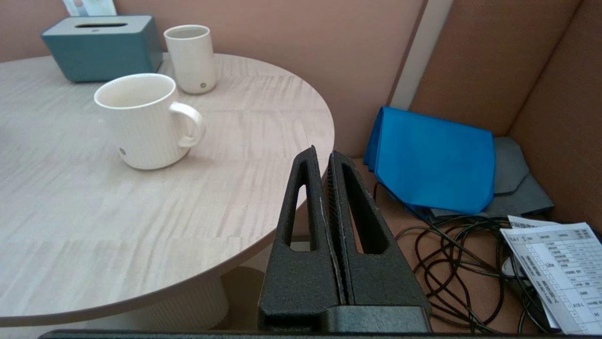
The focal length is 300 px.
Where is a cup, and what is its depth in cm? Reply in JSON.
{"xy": [145, 116], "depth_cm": 34.6}
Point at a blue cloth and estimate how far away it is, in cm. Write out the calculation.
Pixel: (429, 157)
Endpoints: (367, 148), (493, 177)
Size in pixels = √((493 − 367)² + (177 − 148)²) = 129 px
Real size ≈ 30.4 cm
Distance = focal length × real size / size in pixels = 300 × 30.4 / 129 = 70.7 cm
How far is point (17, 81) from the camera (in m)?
0.585
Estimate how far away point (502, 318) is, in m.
0.532
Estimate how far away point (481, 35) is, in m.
0.648
